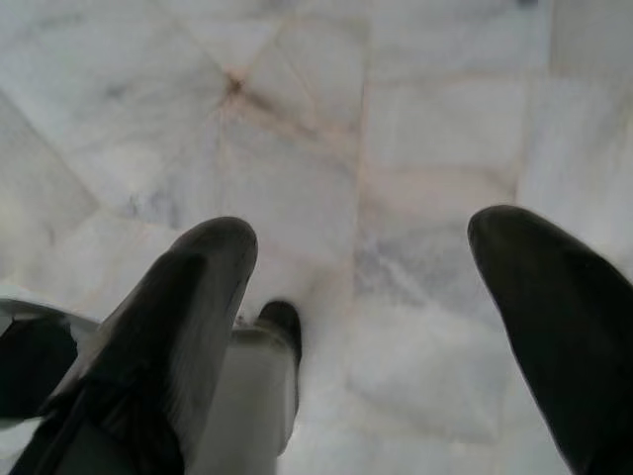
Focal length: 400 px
I need to know: is the point at [557, 149] over 260 mm from the camera?
=> Yes
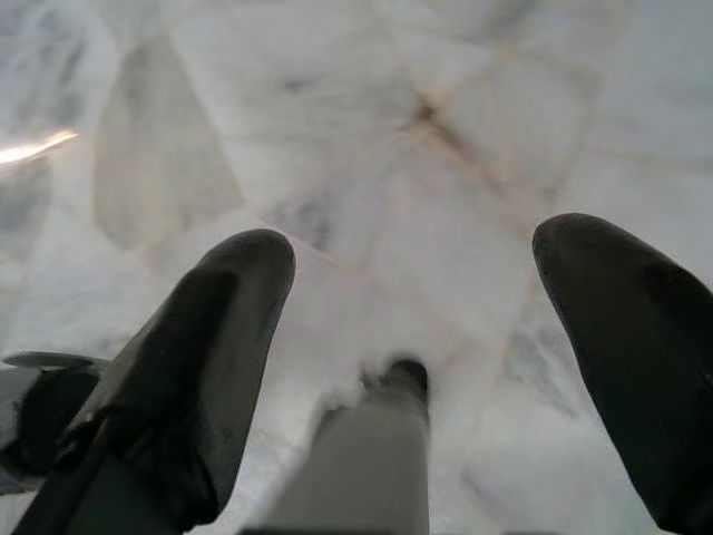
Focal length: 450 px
I need to know: is the point at [410, 273] over 1600 mm from the camera?
=> No
